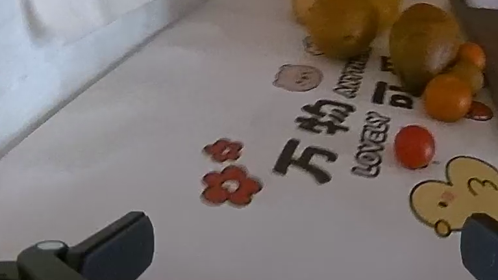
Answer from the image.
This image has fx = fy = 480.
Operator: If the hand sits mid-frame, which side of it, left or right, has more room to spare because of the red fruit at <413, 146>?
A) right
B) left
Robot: B
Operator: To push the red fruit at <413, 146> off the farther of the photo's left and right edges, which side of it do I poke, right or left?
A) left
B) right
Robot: B
